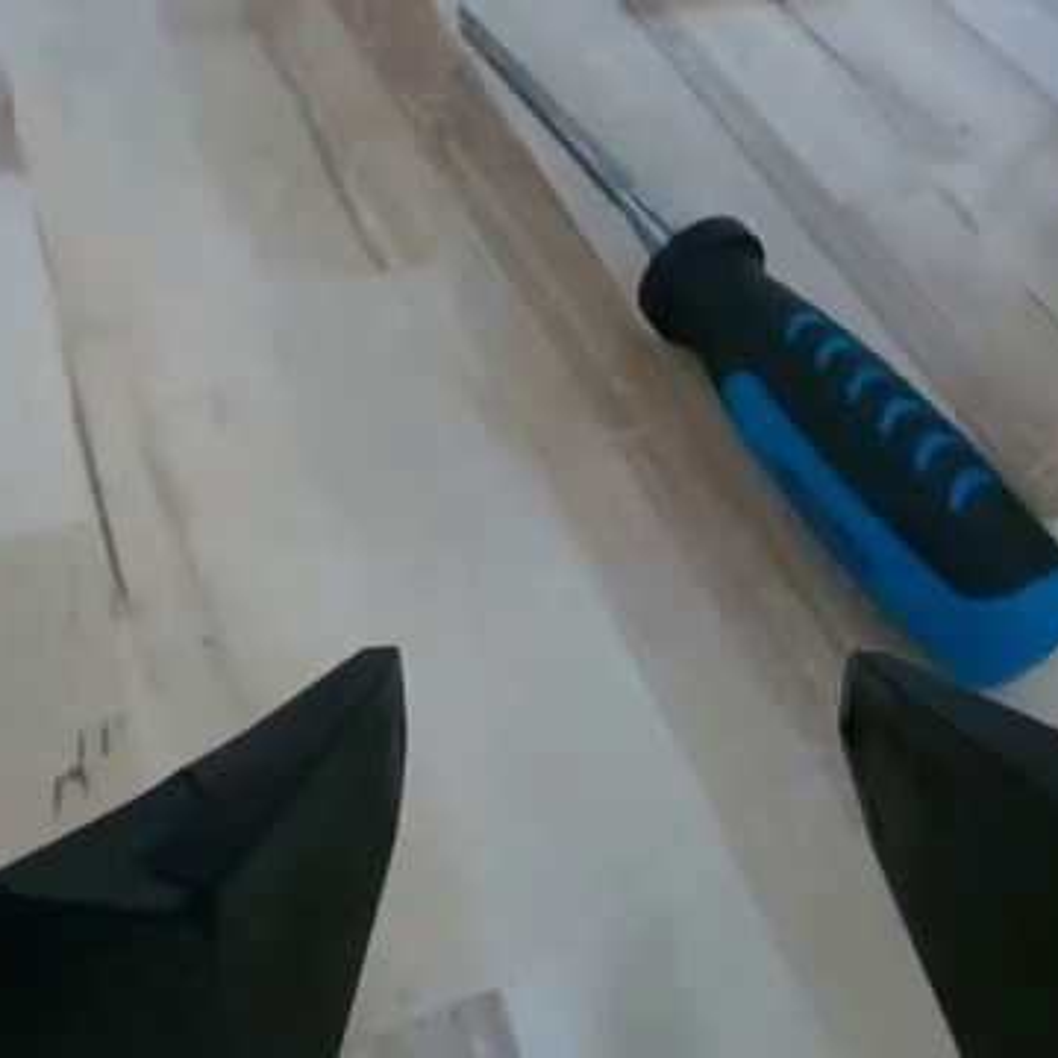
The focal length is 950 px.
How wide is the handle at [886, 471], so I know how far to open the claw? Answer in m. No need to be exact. 0.03 m
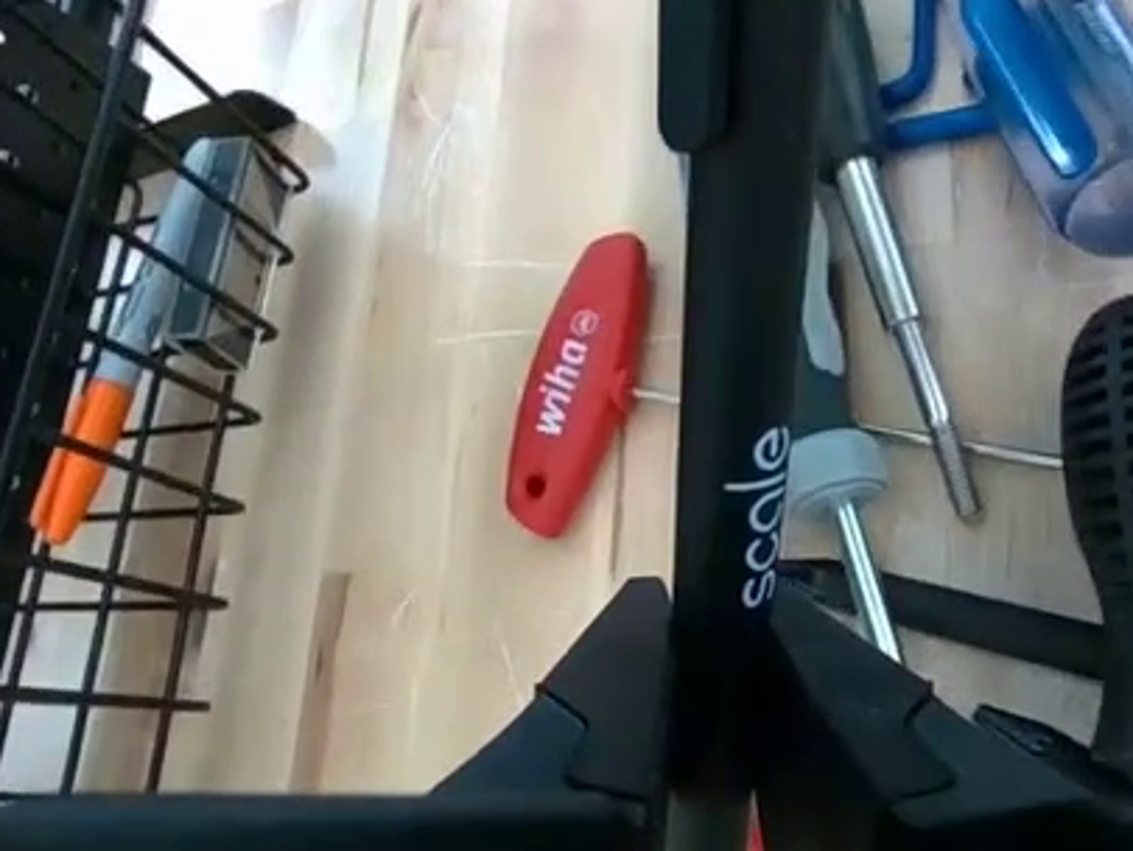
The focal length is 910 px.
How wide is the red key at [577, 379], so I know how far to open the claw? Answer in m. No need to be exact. 0.03 m
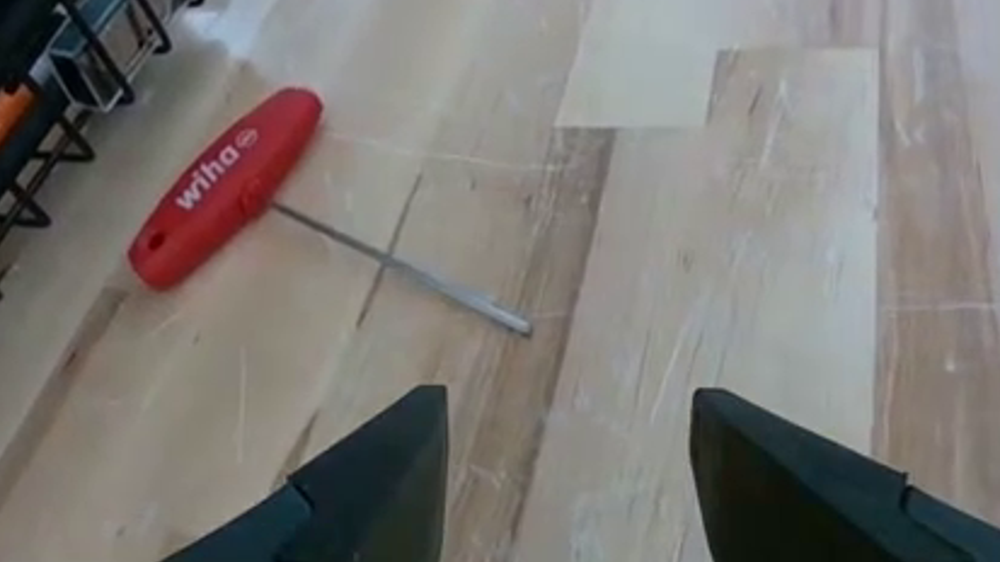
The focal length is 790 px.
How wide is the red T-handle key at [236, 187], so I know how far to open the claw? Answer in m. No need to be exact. 0.03 m
